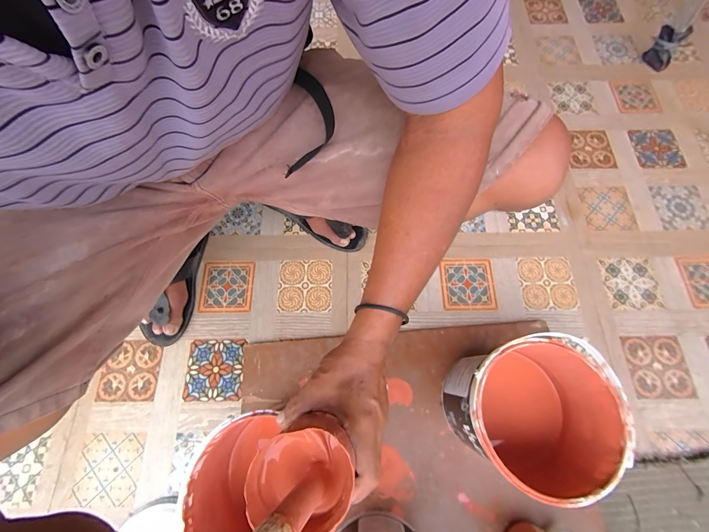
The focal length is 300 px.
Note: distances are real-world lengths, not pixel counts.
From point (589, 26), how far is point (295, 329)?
1.17 m

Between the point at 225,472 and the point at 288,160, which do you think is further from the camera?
the point at 225,472

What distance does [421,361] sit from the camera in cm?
57.1

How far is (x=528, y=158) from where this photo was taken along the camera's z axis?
0.30 metres

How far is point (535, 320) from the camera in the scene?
588mm

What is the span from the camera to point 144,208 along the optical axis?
0.36 m

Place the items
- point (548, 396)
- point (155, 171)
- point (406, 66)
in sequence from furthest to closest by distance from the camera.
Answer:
1. point (548, 396)
2. point (155, 171)
3. point (406, 66)

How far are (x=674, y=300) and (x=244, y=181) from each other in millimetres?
828

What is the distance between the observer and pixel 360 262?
2.110 ft

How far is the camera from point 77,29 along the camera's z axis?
0.14 m

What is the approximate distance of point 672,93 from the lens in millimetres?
785

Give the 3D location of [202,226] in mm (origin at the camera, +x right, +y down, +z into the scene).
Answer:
(-225, -59, 444)

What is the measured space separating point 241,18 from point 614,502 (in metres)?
0.80

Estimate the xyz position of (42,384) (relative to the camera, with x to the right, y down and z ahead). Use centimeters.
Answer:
(-28.1, 10.7, 27.1)

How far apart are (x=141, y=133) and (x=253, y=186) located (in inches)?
7.31

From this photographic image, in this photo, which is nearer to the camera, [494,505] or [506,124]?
[506,124]

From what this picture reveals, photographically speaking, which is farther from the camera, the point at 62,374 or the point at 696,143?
the point at 696,143

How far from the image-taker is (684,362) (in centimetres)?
56.8

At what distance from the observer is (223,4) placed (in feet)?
0.57

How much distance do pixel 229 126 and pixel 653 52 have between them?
1118 mm

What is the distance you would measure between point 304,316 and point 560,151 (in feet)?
1.60

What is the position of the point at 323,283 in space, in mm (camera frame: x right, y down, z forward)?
(-66, 37, 632)

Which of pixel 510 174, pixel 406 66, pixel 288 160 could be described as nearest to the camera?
pixel 406 66
